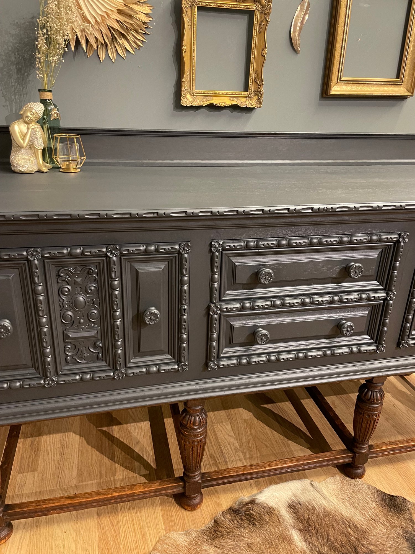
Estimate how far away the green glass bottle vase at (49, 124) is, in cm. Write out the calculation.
Endpoints: (51, 90), (52, 168)
Real span ≈ 25.8 cm
Apparent span = √((52 - 51)² + (168 - 90)²) = 78 px
Focal length ≈ 430 px
Distance = focal length × real span / apparent span = 430 × 25.8 / 78 = 142.2 cm
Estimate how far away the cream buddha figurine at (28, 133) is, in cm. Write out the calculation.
Endpoints: (25, 105), (33, 173)
Real span ≈ 21.8 cm
Apparent span = √((33 - 25)² + (173 - 105)²) = 68 px
Distance = focal length × real span / apparent span = 430 × 21.8 / 68 = 137.9 cm
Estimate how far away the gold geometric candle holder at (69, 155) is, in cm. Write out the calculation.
Endpoints: (69, 133), (69, 172)
Real span ≈ 12.9 cm
Apparent span = 172 - 133 = 39 px
Distance = focal length × real span / apparent span = 430 × 12.9 / 39 = 142.2 cm
